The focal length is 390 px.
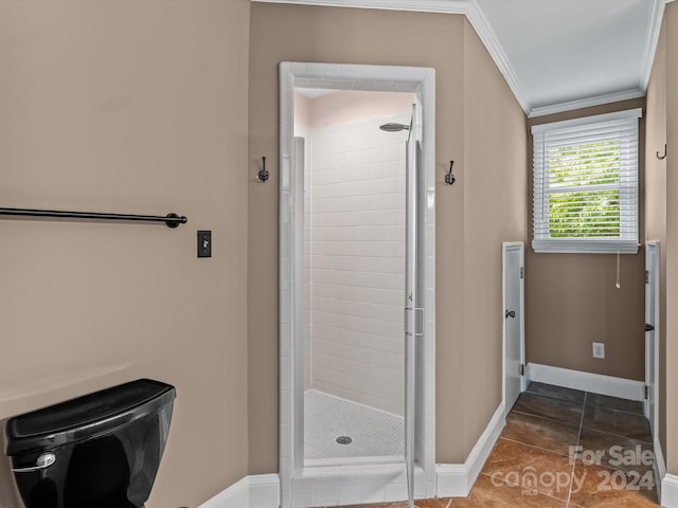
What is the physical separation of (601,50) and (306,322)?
9.52 ft

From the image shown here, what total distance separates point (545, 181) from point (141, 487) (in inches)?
144

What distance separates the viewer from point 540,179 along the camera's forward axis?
11.6 feet

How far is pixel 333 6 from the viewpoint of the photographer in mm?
1894

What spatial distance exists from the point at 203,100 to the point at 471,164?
4.56ft

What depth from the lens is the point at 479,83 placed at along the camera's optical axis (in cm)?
224

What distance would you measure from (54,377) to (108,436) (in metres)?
0.27

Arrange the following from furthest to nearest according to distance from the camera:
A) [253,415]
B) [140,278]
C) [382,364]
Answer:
[382,364] > [253,415] > [140,278]

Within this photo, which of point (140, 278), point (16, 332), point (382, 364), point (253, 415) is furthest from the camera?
point (382, 364)

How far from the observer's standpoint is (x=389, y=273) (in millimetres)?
2984

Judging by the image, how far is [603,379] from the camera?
11.0ft

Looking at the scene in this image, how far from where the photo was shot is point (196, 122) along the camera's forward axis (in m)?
1.64

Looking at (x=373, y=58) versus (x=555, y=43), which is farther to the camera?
(x=555, y=43)

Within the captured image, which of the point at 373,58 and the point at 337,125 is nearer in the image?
the point at 373,58

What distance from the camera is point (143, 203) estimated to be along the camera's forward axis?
1446mm

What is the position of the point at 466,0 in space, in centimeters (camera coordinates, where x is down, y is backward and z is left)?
(-126, -193, -63)

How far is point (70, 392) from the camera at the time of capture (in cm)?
123

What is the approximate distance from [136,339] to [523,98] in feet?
11.1

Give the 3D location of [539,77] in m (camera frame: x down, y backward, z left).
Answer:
(-1.32, -2.91, -1.50)

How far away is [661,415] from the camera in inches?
82.3

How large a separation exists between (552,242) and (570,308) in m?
0.60

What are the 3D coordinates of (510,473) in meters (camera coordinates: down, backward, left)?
(1.25, -2.22, -0.98)
